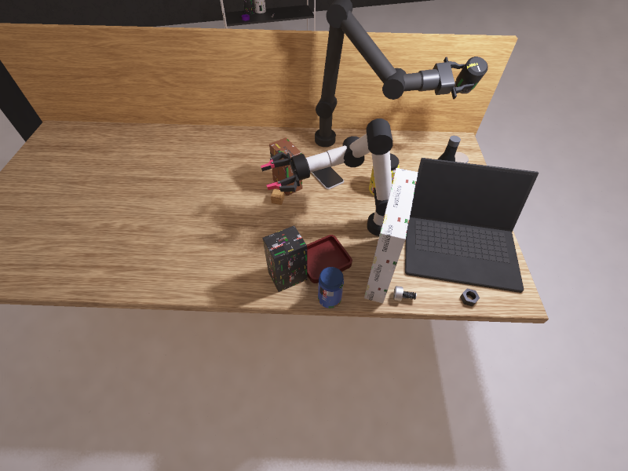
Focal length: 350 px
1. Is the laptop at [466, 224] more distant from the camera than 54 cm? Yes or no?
yes
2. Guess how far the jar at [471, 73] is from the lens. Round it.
~97 cm
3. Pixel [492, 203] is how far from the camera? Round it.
~103 cm
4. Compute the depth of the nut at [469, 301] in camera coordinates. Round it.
~92 cm
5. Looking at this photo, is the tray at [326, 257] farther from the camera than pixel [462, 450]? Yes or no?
no
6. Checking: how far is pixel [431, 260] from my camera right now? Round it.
~100 cm
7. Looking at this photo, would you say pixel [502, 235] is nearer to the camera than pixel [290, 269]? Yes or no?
no
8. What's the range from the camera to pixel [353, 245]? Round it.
~105 cm
